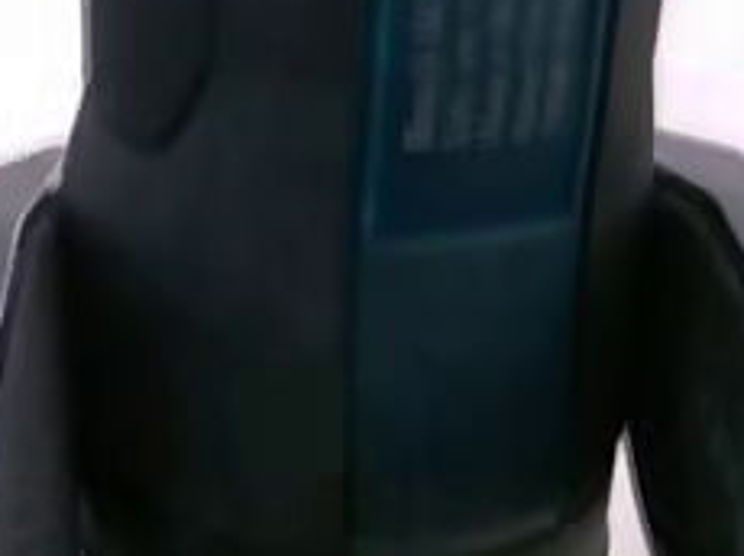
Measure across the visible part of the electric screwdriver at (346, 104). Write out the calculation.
Physical size ≈ 3.3 cm
Edges: (85, 97), (651, 113)
Apparent size = √((651 − 85)² + (113 − 97)²) = 566 px
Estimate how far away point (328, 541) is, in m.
0.075
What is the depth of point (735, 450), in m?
0.070
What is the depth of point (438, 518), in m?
0.075
